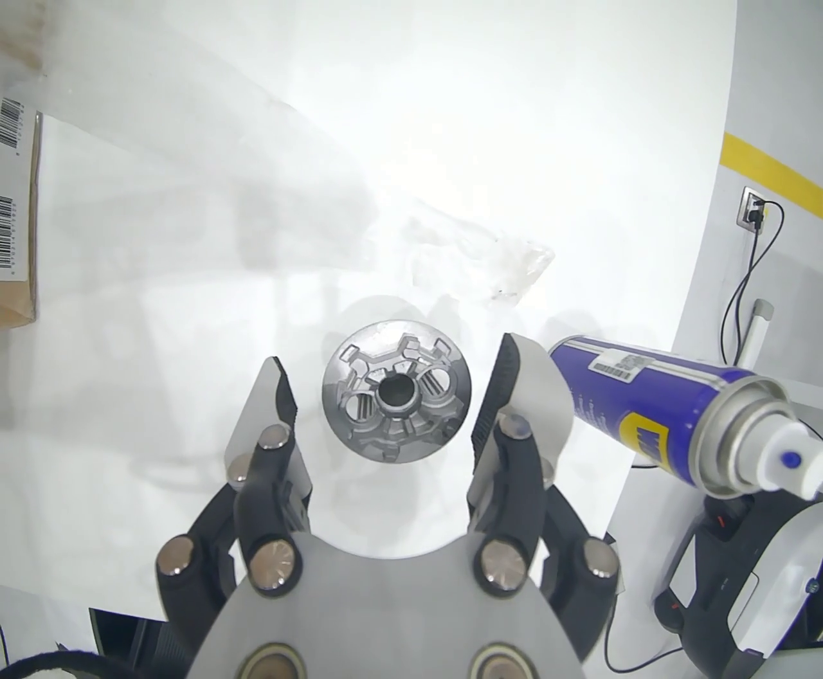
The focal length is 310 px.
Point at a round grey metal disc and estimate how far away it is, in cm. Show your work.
Pixel: (397, 402)
Edge pixels: (322, 391), (470, 391)
Apparent size = 470 - 322 = 148 px
Physical size ≈ 5.4 cm
Distance = focal length * physical size / apparent size = 310 * 5.4 / 148 = 11.3 cm
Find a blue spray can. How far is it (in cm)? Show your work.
Pixel: (642, 404)
Edge pixels: (674, 477), (697, 361)
Apparent size = sqrt((697 - 674)^2 + (477 - 361)^2) = 118 px
Physical size ≈ 4.3 cm
Distance = focal length * physical size / apparent size = 310 * 4.3 / 118 = 11.3 cm
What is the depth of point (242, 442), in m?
0.088
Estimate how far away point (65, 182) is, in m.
0.139
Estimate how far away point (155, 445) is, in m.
0.170
